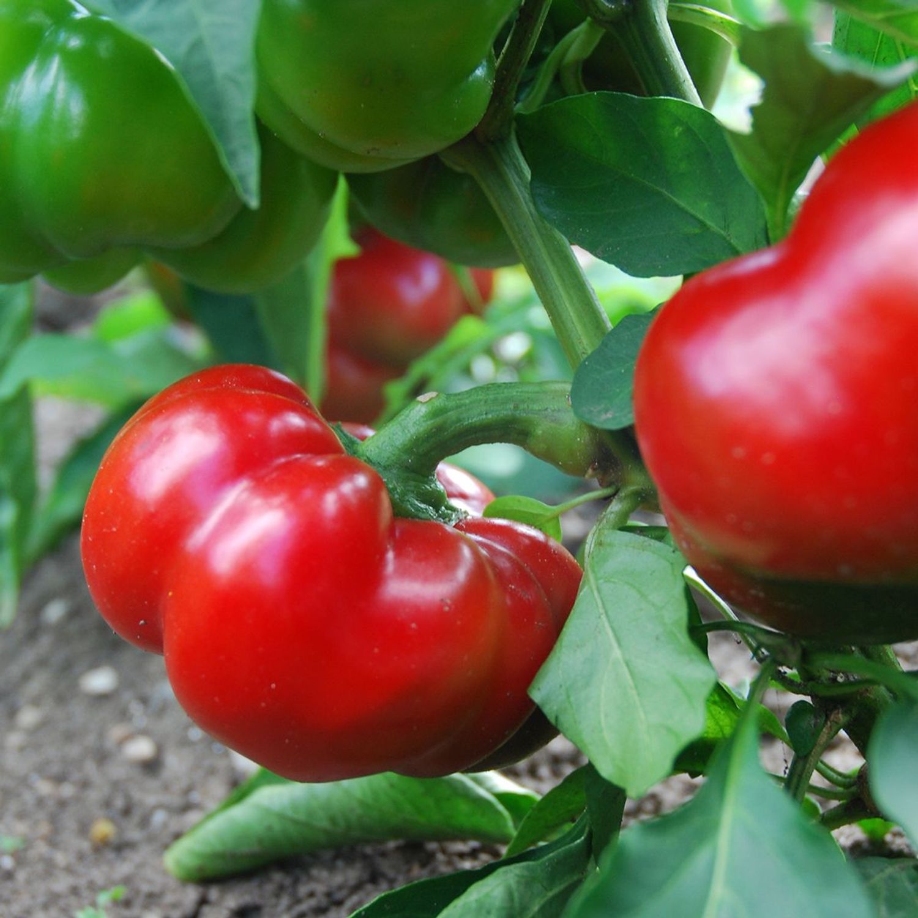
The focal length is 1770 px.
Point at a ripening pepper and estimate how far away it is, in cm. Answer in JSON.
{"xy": [317, 589], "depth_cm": 29.2}
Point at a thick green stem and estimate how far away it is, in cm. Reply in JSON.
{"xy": [490, 425], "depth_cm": 32.8}
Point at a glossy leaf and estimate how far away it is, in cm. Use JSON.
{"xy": [336, 820], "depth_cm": 38.6}
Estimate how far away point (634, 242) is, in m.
0.304
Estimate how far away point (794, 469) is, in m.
0.254
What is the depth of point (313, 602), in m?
0.292
